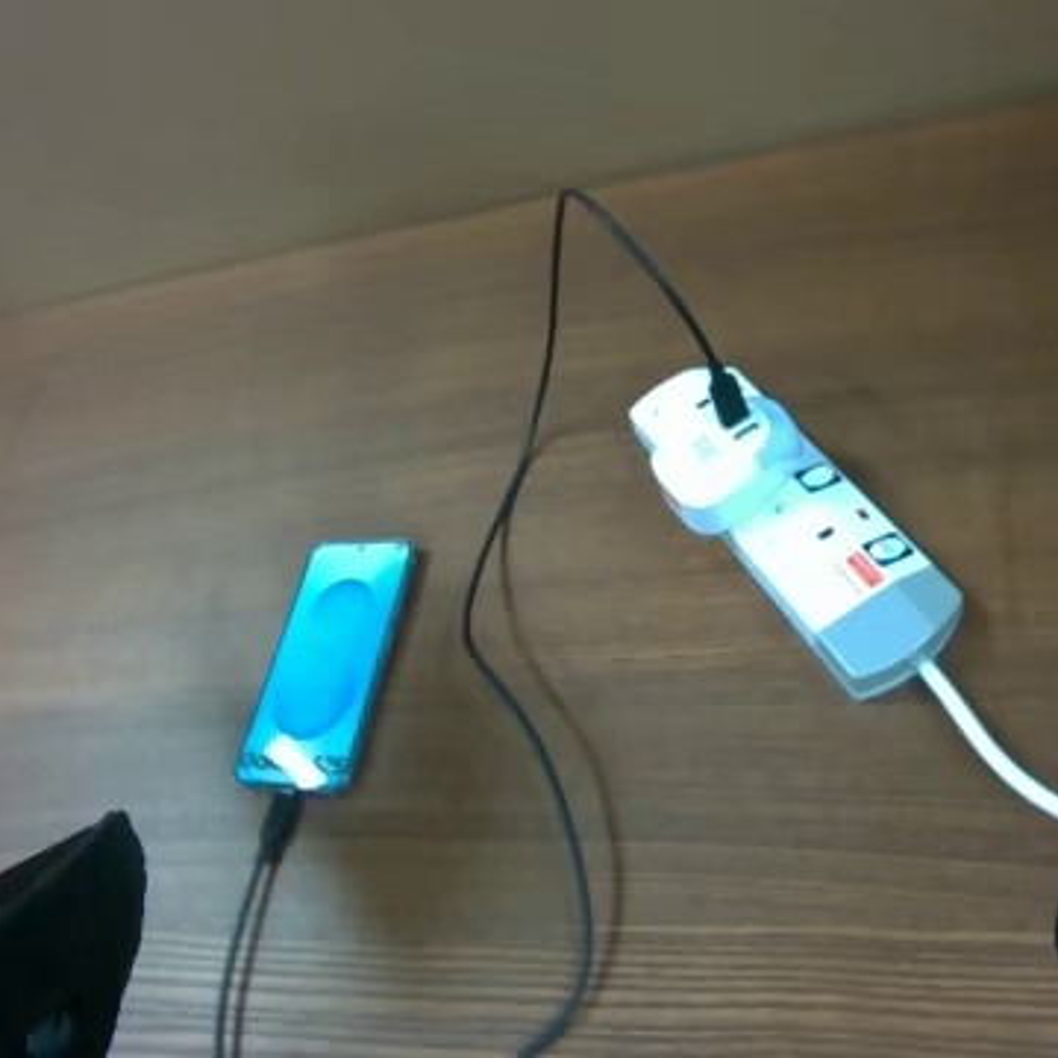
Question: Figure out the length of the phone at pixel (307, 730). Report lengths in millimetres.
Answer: 144 mm

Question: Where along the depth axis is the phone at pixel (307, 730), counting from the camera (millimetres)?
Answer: 493 mm

